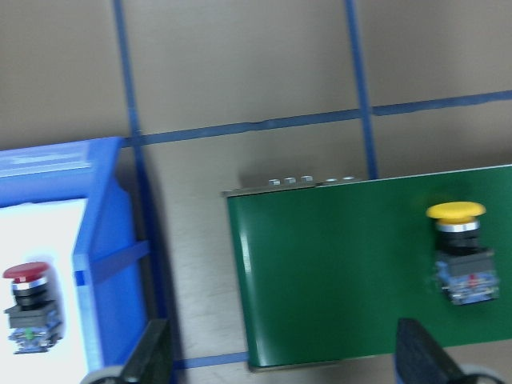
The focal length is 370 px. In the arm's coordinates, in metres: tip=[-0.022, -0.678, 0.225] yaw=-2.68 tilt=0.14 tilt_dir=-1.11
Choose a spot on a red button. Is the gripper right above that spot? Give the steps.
Red button: at (27, 272)
Where the gripper would land: (274, 265)
Error right in the picture ≈ -0.219 m
Error up in the picture ≈ -0.004 m
Picture right, in the arm's axes = (cos(yaw), sin(yaw)) = (cos(-2.68), sin(-2.68)) = (-0.895, -0.445)
Picture up, in the arm's axes = (-sin(yaw), cos(yaw)) = (0.445, -0.895)
Move = error right × picture right + error up × picture up = -0.219 × (-0.895, -0.445) + (-0.004) × (0.445, -0.895) = (0.194, 0.101) m
Target = tip + move = (-0.022, -0.678) + (0.194, 0.101) = (0.172, -0.577) m
Distance to move = √(0.194² + 0.101²) = 0.219 m
Lined up (within 0.02 m)? 0.219 ≥ 0.02, so no
